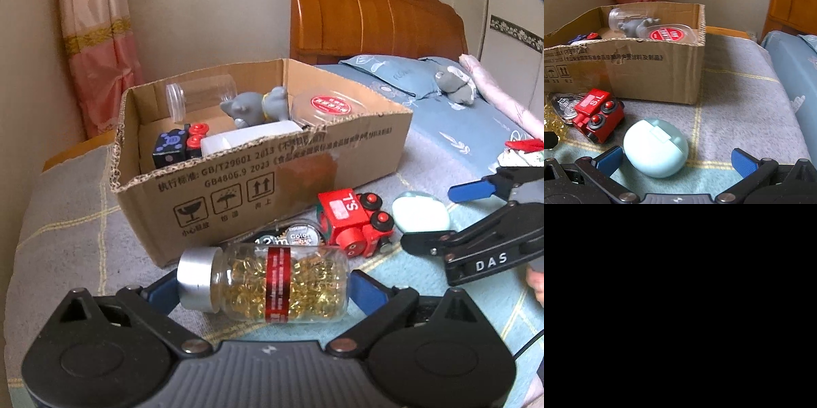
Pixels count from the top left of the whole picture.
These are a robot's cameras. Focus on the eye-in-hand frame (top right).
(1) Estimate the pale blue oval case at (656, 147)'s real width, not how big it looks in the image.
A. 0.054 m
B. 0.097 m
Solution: A.
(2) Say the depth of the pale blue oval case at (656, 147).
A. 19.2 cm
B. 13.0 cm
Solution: B.
